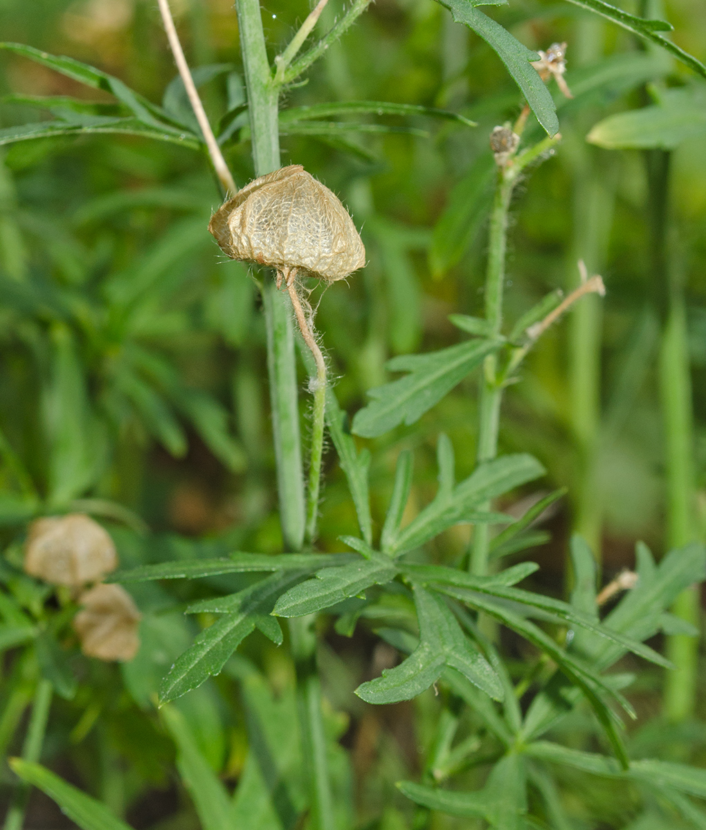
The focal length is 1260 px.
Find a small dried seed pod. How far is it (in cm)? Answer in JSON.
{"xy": [290, 225], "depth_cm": 16.2}
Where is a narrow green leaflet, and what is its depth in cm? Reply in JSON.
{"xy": [530, 604], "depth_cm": 17.7}
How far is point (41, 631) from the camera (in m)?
0.239
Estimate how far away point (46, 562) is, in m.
0.236
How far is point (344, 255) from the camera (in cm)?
16.6
